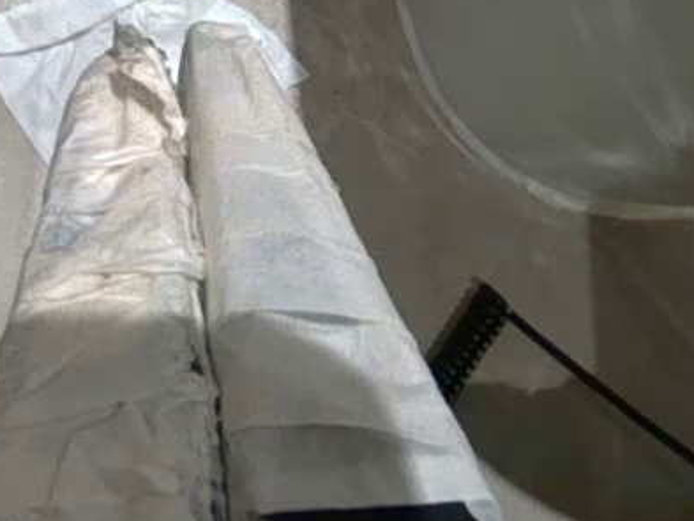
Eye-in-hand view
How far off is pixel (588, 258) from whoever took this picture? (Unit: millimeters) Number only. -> 762
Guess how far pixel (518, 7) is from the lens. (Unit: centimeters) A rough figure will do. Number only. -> 61
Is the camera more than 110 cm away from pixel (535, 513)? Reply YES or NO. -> NO
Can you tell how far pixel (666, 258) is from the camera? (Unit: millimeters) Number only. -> 774
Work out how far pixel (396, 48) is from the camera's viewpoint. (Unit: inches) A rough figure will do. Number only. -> 30
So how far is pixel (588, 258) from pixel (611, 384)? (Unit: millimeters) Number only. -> 75
